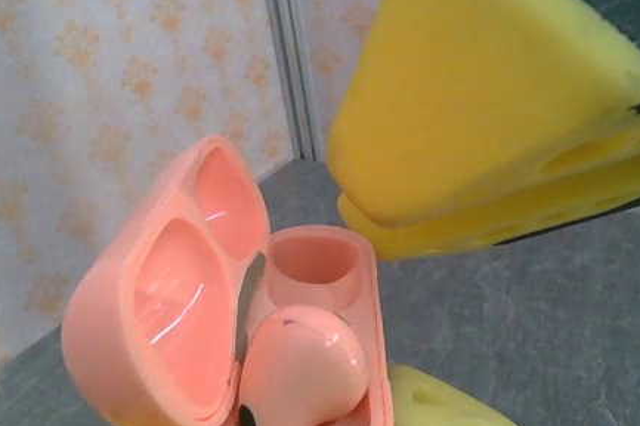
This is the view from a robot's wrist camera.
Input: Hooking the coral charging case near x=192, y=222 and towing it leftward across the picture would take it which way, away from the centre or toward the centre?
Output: away from the centre
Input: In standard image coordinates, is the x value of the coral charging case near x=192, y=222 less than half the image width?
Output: yes
